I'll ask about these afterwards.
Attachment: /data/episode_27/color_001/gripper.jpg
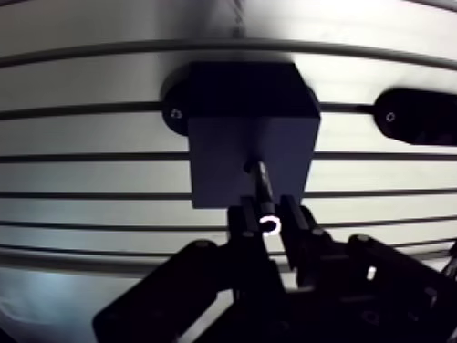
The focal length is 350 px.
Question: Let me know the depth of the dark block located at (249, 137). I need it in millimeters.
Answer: 198 millimeters.

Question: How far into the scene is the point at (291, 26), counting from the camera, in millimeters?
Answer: 221 millimeters.

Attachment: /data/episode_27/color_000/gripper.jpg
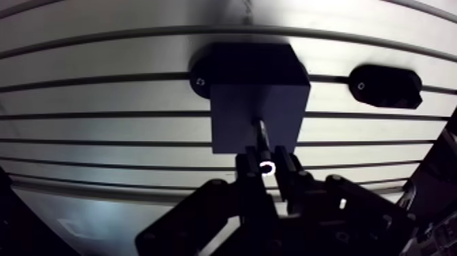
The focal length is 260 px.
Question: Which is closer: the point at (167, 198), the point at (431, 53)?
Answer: The point at (431, 53).

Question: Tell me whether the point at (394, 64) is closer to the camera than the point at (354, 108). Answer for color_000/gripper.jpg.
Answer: Yes.

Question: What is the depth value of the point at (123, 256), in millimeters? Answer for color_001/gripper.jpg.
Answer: 397 millimeters.

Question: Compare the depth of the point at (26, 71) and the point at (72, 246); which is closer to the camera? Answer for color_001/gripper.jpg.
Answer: The point at (26, 71).

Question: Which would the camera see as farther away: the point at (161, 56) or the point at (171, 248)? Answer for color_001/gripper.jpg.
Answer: The point at (171, 248).

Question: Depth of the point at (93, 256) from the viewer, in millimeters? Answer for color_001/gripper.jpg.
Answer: 398 millimeters.

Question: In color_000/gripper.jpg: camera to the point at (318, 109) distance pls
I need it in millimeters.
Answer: 286 millimeters.

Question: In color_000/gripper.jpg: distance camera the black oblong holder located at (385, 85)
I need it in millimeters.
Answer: 230 millimeters.

